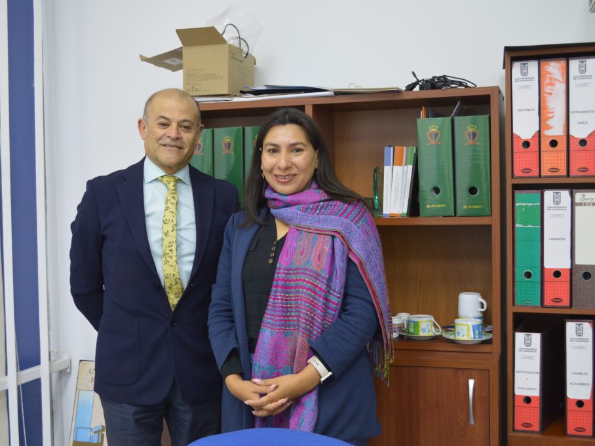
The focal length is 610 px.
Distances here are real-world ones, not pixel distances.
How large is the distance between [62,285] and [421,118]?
183 cm

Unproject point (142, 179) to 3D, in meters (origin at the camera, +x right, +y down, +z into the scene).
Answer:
(-0.46, -0.13, 1.78)

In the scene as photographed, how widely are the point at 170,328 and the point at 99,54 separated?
162cm

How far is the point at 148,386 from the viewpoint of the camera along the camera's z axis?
1686 millimetres

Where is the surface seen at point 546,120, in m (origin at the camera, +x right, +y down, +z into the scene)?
(0.79, -0.33, 1.95)

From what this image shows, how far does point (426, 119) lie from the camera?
6.78 ft

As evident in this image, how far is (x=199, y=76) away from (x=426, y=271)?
1143mm

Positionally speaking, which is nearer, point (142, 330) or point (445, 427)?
point (142, 330)

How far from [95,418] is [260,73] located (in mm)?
1713

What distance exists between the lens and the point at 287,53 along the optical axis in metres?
2.54

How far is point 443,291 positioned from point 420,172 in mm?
521

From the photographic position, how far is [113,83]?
109 inches

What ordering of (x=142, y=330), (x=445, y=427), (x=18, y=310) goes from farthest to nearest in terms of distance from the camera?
(x=18, y=310) → (x=445, y=427) → (x=142, y=330)

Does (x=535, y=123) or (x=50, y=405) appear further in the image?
(x=50, y=405)

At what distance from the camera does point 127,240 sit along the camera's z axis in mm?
1713

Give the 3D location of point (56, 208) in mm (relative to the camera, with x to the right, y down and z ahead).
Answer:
(-1147, -68, 2855)

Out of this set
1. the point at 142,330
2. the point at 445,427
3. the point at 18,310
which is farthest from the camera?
the point at 18,310

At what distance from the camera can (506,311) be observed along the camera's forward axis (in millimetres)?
2152

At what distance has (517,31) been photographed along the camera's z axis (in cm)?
229

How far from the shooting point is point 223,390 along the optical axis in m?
1.72

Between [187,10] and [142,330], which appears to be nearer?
[142,330]

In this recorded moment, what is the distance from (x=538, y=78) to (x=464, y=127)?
0.88 ft

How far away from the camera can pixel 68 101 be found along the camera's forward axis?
2821mm
